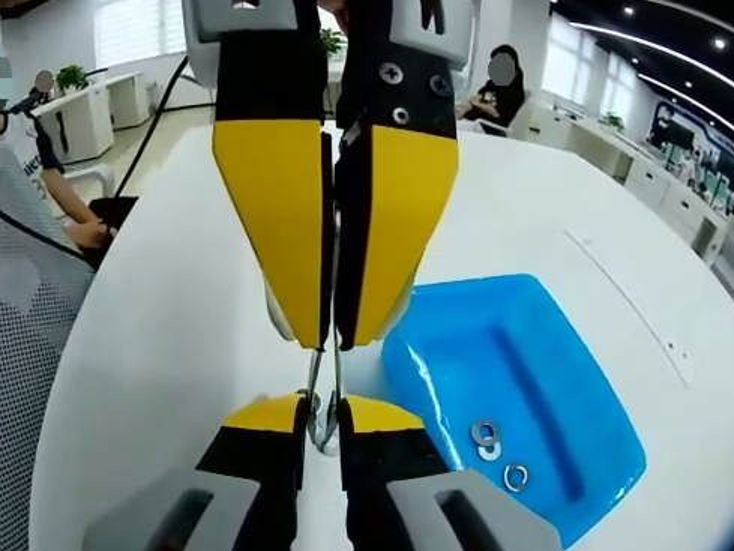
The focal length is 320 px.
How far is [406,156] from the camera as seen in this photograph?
2.38 inches

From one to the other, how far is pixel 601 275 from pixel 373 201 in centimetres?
40.4

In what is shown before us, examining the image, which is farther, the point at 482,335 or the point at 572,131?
the point at 572,131

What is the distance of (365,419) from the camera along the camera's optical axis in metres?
0.09

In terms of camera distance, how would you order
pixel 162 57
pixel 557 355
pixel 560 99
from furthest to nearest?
pixel 560 99 > pixel 162 57 > pixel 557 355

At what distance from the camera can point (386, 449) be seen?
75 mm

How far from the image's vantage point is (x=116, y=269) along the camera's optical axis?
8.74 inches

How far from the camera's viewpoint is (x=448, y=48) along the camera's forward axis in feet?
0.20

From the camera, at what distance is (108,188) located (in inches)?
27.27

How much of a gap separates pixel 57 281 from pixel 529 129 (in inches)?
179.01

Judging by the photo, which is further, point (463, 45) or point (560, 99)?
point (560, 99)

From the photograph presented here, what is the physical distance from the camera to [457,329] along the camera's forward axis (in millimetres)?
220

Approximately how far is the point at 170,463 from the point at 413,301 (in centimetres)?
16.9

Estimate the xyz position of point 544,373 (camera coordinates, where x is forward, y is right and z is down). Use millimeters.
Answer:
(192, 126, 69)

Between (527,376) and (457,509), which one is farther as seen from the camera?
(527,376)

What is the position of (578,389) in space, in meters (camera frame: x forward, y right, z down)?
(0.161, 0.137, 0.074)

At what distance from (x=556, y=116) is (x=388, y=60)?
3424 mm

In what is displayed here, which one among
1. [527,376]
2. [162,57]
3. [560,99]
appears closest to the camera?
[527,376]

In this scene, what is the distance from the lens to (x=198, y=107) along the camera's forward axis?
136.62 inches

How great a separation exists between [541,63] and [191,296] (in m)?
4.95

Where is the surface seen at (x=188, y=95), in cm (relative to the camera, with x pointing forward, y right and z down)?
(331.1, -237.5, -245.1)

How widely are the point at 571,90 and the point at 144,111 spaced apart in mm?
6416

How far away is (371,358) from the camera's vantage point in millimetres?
207
